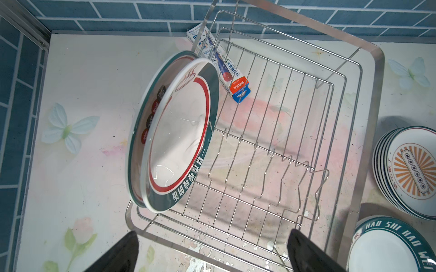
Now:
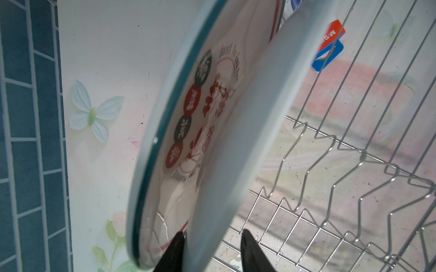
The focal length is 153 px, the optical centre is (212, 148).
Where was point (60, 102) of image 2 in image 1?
[31, 123]
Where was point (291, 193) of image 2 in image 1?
[231, 183]
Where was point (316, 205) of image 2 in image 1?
[247, 190]
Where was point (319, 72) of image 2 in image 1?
[238, 103]
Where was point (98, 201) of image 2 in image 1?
[60, 209]
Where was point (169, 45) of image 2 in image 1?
[141, 83]
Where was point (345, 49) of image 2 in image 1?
[251, 92]
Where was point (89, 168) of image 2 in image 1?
[55, 178]
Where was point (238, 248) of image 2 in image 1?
[193, 237]
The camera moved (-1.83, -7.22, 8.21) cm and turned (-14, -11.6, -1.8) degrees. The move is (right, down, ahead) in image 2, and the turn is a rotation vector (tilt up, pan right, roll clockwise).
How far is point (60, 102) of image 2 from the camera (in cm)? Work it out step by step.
In image 1: (31, 123)
Lens distortion: small
Without the rotation = (31, 123) rotated by (14, 11.6, 1.8) degrees = (84, 86)
Parallax in x = 84 − 60 = 24 px
Pixels from centre = 84 − 212 = -128 px
Depth = (focal length × move right − pixels from centre × move ahead) / parallax = (153 × (-1.83) − (-128) × 8.21) / 24 = (-279.99 − (-1050.88)) / 24 = 770.89 / 24 = 32.1 cm
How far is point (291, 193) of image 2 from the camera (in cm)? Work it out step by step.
In image 1: (231, 183)
Lens distortion: small
Without the rotation = (231, 183) rotated by (14, 11.6, 1.8) degrees = (262, 147)
Parallax in y = 147 − 193 = -46 px
Pixels from centre = 147 − 148 = -1 px
Depth = (focal length × move down − pixels from centre × move ahead) / parallax = (153 × (-7.22) − (-1) × 8.21) / (-46) = (-1104.66 − (-8.21)) / (-46) = -1096.45 / (-46) = 23.8 cm
